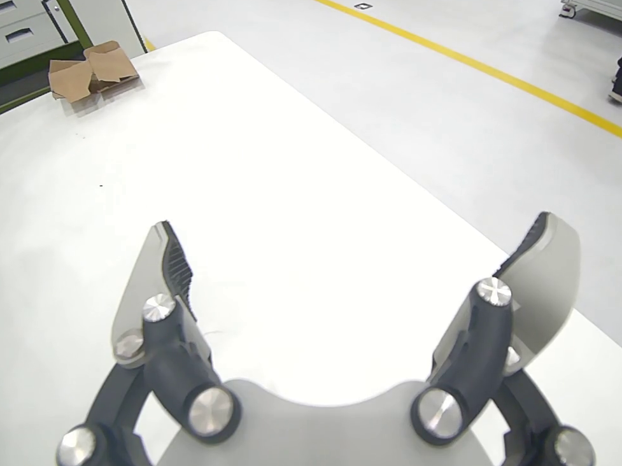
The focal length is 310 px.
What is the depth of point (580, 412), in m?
0.236
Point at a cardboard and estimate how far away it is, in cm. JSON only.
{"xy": [108, 67], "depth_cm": 53.8}
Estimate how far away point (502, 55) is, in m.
1.873
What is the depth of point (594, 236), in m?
1.046
